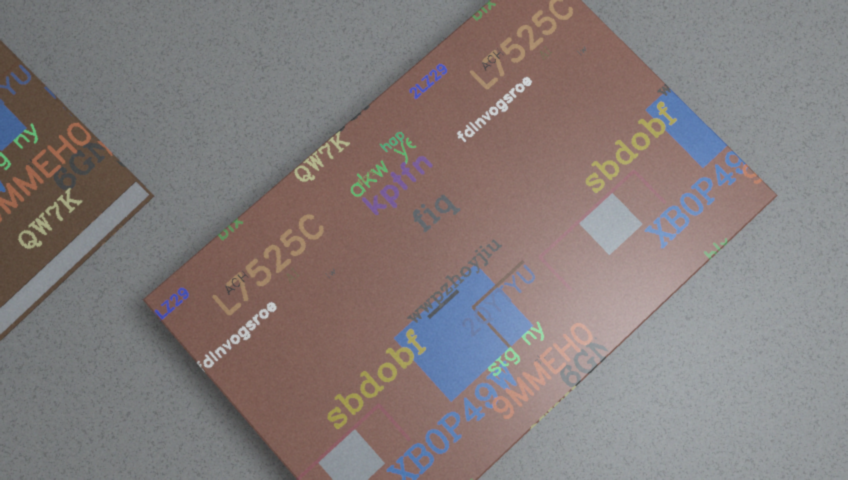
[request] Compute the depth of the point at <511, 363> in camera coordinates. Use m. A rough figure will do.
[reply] 0.39
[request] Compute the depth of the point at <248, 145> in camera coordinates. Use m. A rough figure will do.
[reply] 0.43
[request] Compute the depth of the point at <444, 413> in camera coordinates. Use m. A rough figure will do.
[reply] 0.39
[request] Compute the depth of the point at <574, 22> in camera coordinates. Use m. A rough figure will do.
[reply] 0.42
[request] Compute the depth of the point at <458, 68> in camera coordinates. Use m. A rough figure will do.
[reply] 0.41
